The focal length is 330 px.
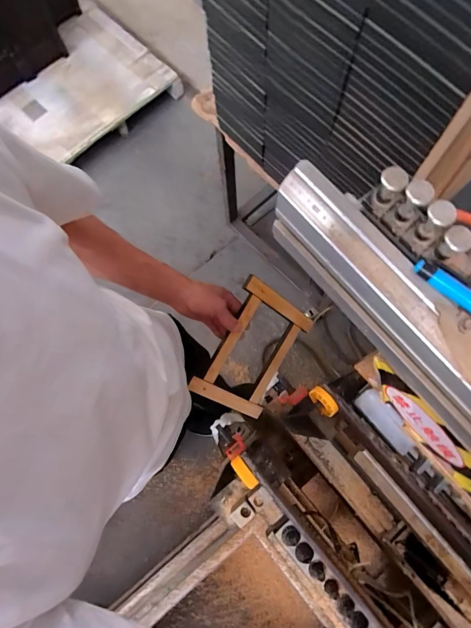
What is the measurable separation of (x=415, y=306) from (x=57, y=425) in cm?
27.0

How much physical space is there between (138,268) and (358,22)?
48.5 centimetres

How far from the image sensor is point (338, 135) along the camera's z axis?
69.5 centimetres

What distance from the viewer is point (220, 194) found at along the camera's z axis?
6.190 ft

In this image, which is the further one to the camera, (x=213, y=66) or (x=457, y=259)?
(x=213, y=66)

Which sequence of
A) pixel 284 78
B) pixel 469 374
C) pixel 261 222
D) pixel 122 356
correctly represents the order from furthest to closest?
pixel 261 222 > pixel 284 78 > pixel 122 356 > pixel 469 374

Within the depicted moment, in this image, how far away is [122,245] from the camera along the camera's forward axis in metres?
0.52

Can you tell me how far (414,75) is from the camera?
50.9 cm

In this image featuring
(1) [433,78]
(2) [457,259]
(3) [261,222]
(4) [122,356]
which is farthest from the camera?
(3) [261,222]

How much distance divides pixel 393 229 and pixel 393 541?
0.85 metres

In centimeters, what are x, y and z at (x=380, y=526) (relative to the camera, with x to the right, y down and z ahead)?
(39.5, 58.1, 81.4)

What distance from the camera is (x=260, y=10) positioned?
0.68 metres

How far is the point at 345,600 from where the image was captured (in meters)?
0.47

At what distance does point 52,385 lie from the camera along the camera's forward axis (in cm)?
22.2

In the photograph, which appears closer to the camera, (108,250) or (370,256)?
(370,256)

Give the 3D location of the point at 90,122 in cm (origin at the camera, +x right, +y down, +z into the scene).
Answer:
(-83.0, -107.9, 209.5)

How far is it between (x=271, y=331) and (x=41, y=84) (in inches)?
74.38

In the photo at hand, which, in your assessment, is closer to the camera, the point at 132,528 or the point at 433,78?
the point at 433,78

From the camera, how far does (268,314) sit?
1579 mm

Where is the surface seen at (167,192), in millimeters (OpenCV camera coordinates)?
(-389, -685, 2051)

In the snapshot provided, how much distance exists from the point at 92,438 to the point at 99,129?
7.487 ft

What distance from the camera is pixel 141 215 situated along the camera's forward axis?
6.657 ft

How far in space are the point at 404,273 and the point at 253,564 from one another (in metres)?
1.49
